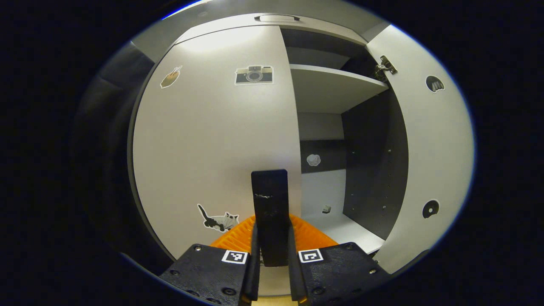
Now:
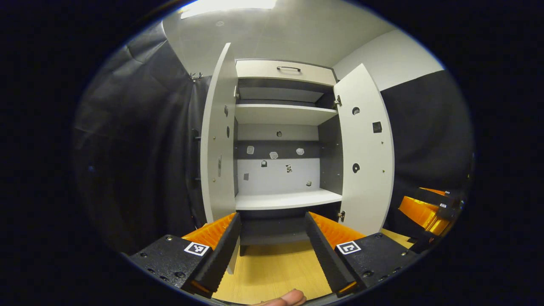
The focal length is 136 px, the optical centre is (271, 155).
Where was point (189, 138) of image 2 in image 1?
hidden
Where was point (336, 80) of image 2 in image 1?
[365, 39]
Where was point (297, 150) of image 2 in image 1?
[309, 158]
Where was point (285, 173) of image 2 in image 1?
hidden
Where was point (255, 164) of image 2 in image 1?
hidden
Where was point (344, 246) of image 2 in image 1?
on the gripper
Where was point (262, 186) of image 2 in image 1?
hidden
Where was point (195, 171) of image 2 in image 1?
hidden
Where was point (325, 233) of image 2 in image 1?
on the gripper
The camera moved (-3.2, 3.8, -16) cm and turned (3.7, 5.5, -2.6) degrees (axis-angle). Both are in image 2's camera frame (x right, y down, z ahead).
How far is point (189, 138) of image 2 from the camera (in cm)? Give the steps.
Match in image 1: hidden, so can't triangulate
Depth ~ 42.2 cm
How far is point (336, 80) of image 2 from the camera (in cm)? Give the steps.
Match in image 1: (365, 39)
Lens distortion: too large to triangulate
Depth ~ 26.8 cm
